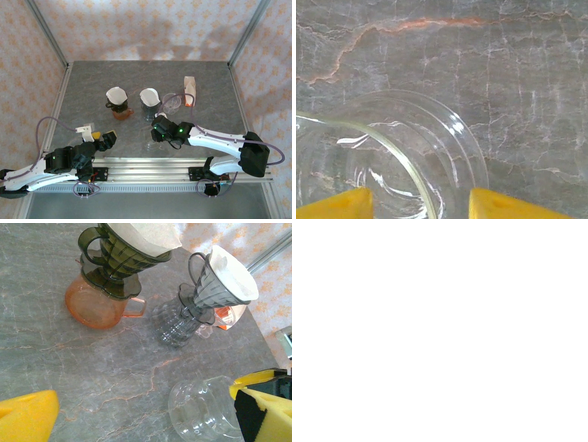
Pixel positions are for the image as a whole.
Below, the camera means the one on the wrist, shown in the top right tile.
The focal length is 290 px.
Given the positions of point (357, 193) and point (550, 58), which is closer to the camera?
point (357, 193)

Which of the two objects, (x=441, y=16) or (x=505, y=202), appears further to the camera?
(x=441, y=16)

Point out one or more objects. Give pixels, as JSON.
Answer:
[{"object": "clear glass vessel", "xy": [358, 177]}]

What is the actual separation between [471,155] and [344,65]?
102 millimetres

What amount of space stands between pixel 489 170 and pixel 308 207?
121 mm

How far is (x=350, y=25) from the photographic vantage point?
0.630ft

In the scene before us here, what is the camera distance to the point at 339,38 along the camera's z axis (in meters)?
0.193

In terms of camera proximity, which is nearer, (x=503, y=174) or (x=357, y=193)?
(x=357, y=193)

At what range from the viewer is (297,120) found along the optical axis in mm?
196

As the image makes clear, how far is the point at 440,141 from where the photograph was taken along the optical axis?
0.182m

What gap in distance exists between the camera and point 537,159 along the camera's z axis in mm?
175

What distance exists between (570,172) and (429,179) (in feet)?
0.265

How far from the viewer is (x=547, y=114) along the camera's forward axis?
6.87 inches

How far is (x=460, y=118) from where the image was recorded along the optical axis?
0.181m

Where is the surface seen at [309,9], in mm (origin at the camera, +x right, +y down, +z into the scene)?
(-94, -70, 197)

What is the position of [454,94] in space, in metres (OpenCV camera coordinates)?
(0.007, -0.009, 0.182)

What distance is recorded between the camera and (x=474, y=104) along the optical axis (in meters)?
0.180

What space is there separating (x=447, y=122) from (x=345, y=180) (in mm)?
77
